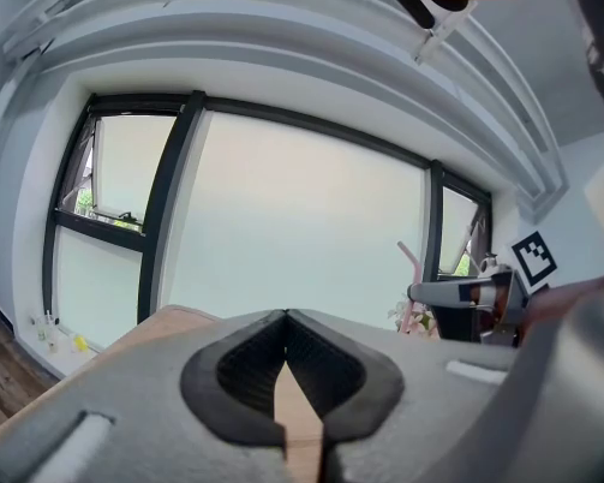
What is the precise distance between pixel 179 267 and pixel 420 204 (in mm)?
1608

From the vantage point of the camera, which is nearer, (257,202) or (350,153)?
(257,202)

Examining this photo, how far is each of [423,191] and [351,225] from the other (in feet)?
2.241

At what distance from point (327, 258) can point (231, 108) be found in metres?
1.041

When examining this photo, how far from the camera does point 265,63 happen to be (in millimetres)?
585

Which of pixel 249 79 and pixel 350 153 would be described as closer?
pixel 249 79

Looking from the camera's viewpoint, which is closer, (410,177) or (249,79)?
(249,79)

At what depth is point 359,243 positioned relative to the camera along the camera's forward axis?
1.071 meters

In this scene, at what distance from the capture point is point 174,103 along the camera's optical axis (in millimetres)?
735

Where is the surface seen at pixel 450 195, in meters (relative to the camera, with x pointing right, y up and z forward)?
(1.298, 0.373, 1.314)

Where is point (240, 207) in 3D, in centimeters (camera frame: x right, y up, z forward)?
(-32.4, 18.0, 91.5)

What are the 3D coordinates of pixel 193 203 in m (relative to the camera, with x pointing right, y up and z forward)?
(-0.577, 0.197, 0.860)

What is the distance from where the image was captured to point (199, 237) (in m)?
0.871

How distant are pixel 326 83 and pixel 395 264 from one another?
1118 mm

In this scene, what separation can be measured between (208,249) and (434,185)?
1.539 meters

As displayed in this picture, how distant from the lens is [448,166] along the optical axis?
44.92 inches

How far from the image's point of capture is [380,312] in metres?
1.117

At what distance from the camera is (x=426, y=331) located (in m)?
0.428

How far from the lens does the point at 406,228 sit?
1156 mm

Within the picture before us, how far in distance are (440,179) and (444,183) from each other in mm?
109

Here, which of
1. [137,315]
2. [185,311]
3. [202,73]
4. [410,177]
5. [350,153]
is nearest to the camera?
[185,311]

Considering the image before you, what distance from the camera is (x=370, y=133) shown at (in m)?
1.015

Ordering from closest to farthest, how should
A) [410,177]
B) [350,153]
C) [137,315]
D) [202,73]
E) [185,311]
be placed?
[185,311] → [202,73] → [137,315] → [350,153] → [410,177]
